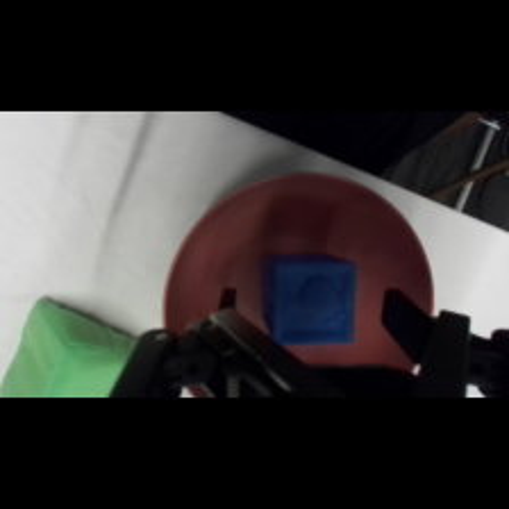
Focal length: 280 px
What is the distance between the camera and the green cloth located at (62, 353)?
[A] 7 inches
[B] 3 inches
A
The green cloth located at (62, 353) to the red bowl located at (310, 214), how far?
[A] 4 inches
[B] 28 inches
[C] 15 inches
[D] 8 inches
D
